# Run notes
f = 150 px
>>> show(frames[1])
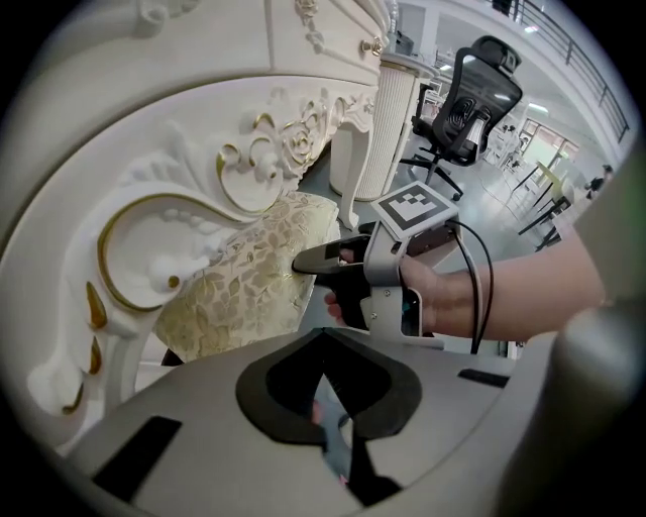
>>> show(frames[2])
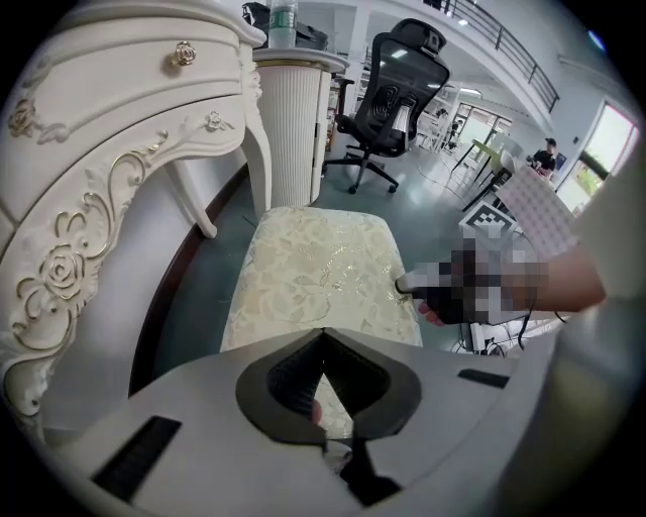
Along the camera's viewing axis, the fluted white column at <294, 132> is 512 mm out.
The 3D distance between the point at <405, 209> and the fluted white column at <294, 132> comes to 924 mm.
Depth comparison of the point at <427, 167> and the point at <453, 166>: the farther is the point at <453, 166>.
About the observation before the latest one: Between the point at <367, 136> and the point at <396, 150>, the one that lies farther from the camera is the point at <396, 150>.
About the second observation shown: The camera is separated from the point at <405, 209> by 1045 mm.
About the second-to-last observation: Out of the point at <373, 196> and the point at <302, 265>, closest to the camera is the point at <302, 265>.
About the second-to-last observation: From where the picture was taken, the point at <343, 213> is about 693 mm away.
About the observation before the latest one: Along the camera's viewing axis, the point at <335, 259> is 162 mm out.
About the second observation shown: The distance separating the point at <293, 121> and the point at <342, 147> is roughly 1391 mm.
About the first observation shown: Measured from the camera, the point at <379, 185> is 807 mm away.
